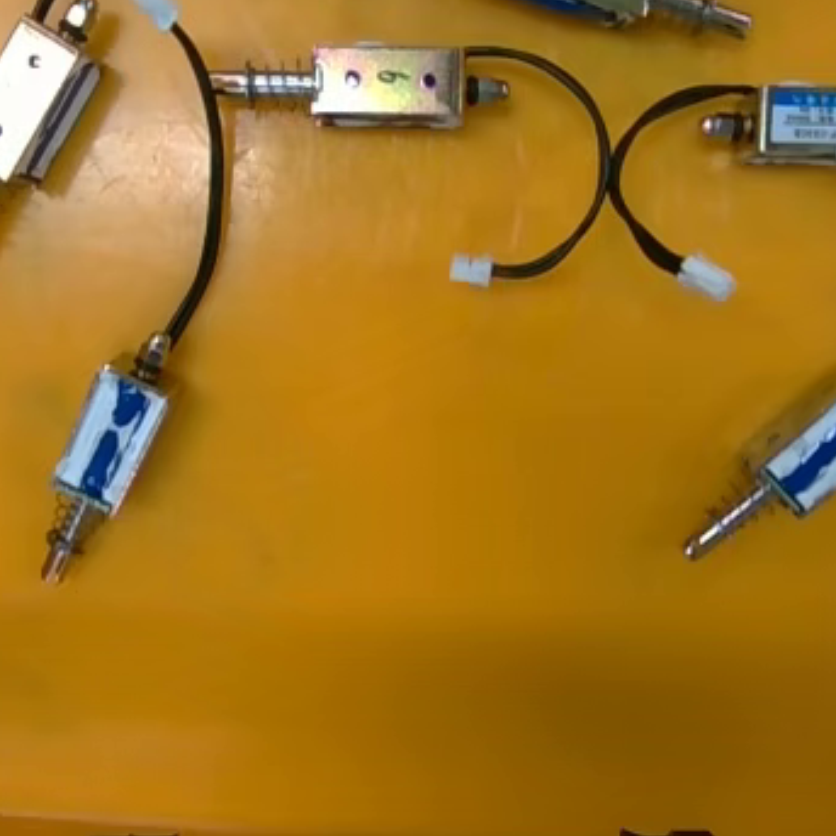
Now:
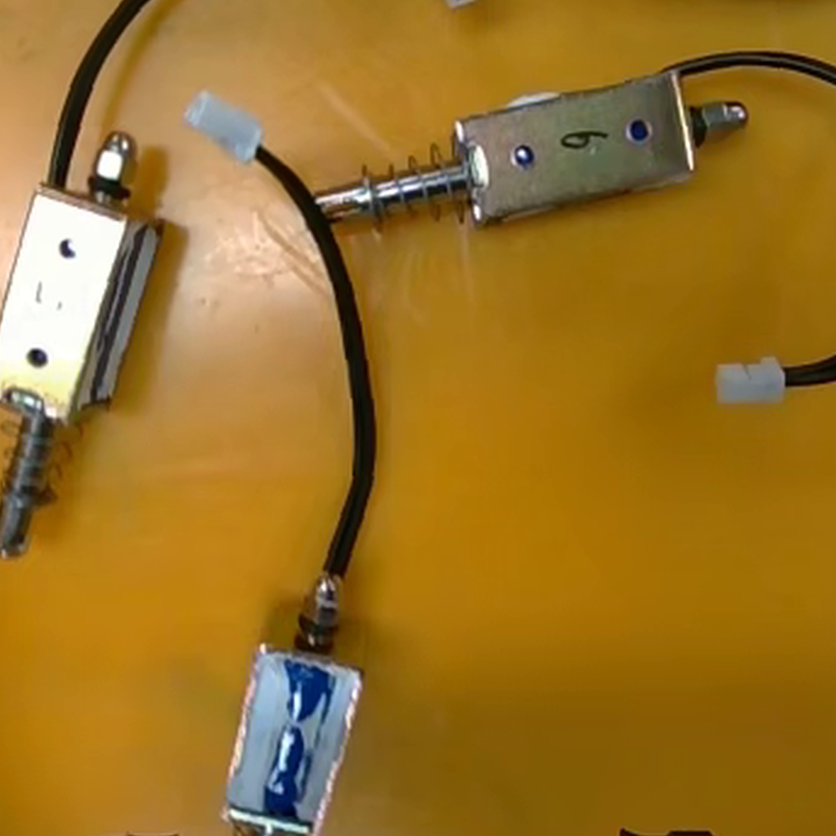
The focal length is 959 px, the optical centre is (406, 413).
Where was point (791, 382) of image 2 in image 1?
[494, 274]
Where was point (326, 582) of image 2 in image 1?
[159, 337]
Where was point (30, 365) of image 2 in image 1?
out of view
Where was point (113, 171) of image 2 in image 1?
[78, 20]
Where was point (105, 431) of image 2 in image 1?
[32, 202]
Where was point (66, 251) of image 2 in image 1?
[33, 63]
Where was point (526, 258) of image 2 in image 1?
[349, 156]
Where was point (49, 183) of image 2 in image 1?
[32, 16]
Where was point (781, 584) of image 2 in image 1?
[474, 424]
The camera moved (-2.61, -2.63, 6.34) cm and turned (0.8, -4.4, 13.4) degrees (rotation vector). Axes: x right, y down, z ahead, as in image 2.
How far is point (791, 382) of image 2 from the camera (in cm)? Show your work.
Match in image 1: (494, 274)
Lens distortion: small
Corrected for the turn = (494, 274) rotated by (-0.8, 4.4, -13.4) degrees = (535, 261)
Disparity in x = 535 - 791 = -256 px
Pixels from centre = 535 - 406 = 129 px
Depth = (focal length * move right - pixels from centre * move ahead) / disparity = (959 * (-2.61) - 129 * 6.34) / (-256) = (-2502.99 - 817.86) / (-256) = -3320.85 / (-256) = 13.0 cm
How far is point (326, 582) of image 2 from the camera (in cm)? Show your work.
Match in image 1: (159, 337)
Lens distortion: small
Corrected for the turn = (159, 337) rotated by (-0.8, 4.4, -13.4) degrees = (227, 401)
Disparity in y = 401 - 582 = -181 px
Pixels from centre = 401 - 413 = -12 px
Depth = (focal length * move down - pixels from centre * move ahead) / disparity = (959 * (-2.63) - (-12) * 6.34) / (-181) = (-2522.17 - (-76.08)) / (-181) = -2446.09 / (-181) = 13.5 cm
